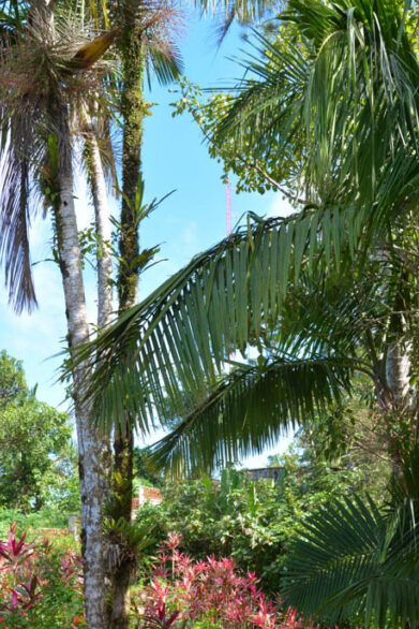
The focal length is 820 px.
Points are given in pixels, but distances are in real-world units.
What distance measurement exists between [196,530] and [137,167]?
717 cm

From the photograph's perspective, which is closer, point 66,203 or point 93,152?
point 66,203

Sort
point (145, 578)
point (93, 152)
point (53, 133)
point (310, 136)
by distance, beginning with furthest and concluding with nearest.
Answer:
point (145, 578) > point (93, 152) > point (53, 133) > point (310, 136)

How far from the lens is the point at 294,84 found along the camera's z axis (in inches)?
199

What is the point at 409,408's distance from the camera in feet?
19.2

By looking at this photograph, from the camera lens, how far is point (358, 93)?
156 inches

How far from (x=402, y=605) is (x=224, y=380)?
195cm

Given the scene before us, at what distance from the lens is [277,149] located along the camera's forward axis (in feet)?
23.1

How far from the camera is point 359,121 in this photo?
4054 millimetres

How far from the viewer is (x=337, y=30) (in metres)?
4.13

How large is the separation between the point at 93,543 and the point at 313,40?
3.22 m

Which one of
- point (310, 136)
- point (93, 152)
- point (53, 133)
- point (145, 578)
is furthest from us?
point (145, 578)

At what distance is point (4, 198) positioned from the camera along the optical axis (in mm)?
6991

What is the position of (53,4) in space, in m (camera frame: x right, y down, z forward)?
(-1.07, -2.10, 5.61)

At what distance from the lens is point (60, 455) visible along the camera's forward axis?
3199 centimetres

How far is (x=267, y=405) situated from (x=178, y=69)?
4553mm

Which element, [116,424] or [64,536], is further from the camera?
[64,536]

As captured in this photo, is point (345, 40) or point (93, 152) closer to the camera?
point (345, 40)

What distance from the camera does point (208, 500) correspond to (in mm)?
11850

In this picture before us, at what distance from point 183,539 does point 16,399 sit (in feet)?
90.7

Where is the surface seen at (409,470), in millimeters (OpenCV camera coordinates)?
(1130, 880, 4589)

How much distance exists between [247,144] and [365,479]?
2922 mm

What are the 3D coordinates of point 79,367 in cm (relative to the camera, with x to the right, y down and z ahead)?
(-78, 32, 491)
